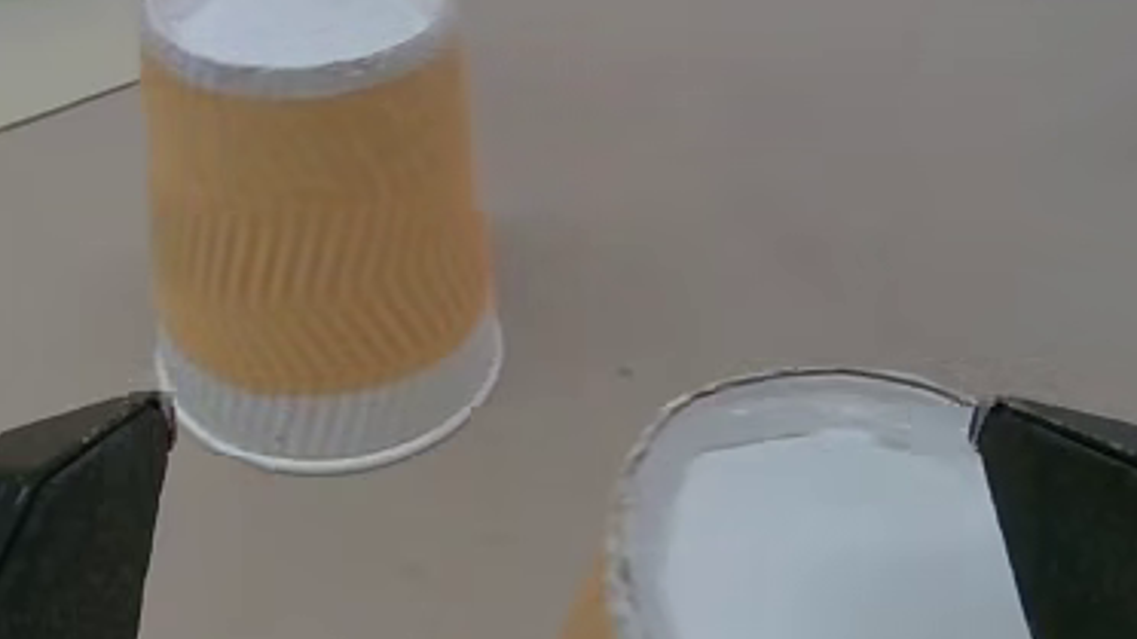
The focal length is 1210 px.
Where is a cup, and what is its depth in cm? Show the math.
Pixel: (331, 340)
Opposite edges: (150, 214), (473, 189)
Span in pixels = √((473 - 150)² + (214 - 189)²) = 324 px
Physical span ≈ 5.9 cm
Distance = focal length · physical span / span in pixels = 1210 · 5.9 / 324 = 22.0 cm
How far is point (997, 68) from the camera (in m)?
0.351
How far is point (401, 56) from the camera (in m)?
0.200
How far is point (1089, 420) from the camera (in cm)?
9.3
